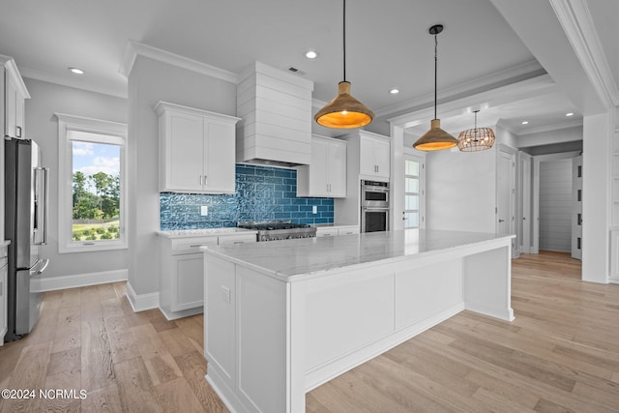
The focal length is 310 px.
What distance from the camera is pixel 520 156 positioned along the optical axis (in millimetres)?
7297

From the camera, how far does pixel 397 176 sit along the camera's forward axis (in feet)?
17.9

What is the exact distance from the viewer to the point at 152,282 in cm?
346

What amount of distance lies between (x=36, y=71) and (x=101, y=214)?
1.99m

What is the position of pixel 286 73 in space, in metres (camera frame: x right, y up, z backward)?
(-0.30, 1.72, -3.98)

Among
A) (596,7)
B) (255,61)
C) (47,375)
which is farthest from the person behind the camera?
(255,61)

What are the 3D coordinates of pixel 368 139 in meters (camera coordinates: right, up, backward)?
(0.98, 1.10, -5.02)

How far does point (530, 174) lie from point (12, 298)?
9.63 m

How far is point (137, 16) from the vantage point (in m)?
2.85

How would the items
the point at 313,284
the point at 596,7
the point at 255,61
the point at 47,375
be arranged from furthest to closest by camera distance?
1. the point at 255,61
2. the point at 596,7
3. the point at 47,375
4. the point at 313,284

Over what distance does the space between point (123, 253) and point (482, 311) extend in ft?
16.0

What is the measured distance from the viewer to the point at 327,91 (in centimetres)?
461

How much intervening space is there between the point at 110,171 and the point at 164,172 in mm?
1945

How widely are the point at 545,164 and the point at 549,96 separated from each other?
4155 millimetres

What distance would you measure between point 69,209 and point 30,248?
5.66ft

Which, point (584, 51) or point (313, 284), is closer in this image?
point (313, 284)

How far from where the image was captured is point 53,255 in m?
4.10

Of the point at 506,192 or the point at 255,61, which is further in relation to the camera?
the point at 506,192

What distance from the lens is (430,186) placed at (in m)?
7.31

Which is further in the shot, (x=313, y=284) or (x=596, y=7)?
(x=596, y=7)

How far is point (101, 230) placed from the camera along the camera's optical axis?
15.0ft

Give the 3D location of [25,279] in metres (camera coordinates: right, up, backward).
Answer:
(-2.51, -0.64, -2.71)

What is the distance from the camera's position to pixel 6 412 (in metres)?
1.70
